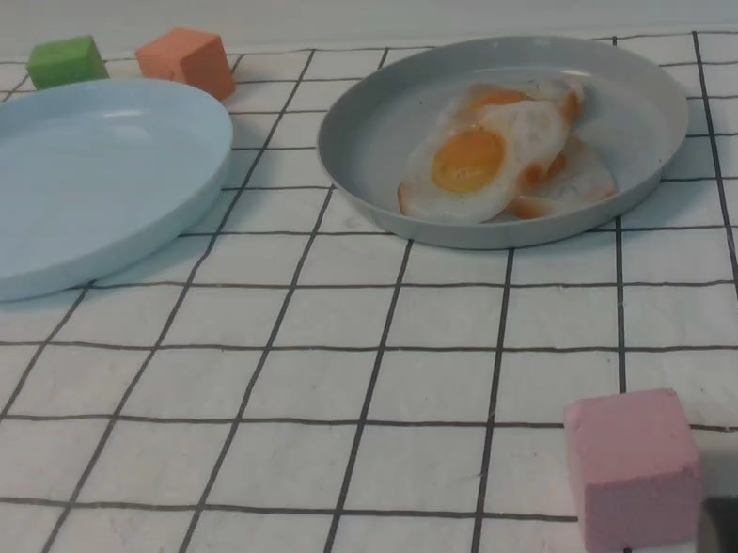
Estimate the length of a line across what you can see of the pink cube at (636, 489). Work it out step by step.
Real size ≈ 4.8 cm
Edges: (624, 394), (644, 547)
Size in pixels = √((644 − 624)² + (547 − 394)²) = 154 px
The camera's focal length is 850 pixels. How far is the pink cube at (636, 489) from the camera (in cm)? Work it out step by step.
Depth = focal length × real size ÷ size in pixels = 850 × 4.8 ÷ 154 = 26.5 cm
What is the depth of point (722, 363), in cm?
32.4
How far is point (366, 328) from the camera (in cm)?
35.7
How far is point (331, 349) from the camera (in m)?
0.350
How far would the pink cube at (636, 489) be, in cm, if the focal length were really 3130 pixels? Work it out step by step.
Depth = focal length × real size ÷ size in pixels = 3130 × 4.8 ÷ 154 = 97.6 cm
